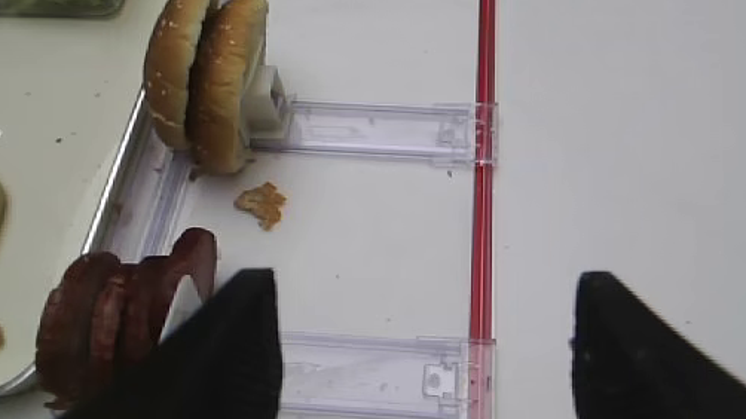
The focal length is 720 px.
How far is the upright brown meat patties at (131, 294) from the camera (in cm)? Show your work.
True span ≈ 8.4 cm
Edges: (36, 361), (214, 236)
Span in the image = √((214 − 36)² + (361 − 236)²) = 218 px
Depth = focal length × true span ÷ span in the image = 720 × 8.4 ÷ 218 = 27.7 cm
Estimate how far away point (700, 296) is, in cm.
34.9
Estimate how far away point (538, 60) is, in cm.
43.4
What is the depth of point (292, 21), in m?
0.450
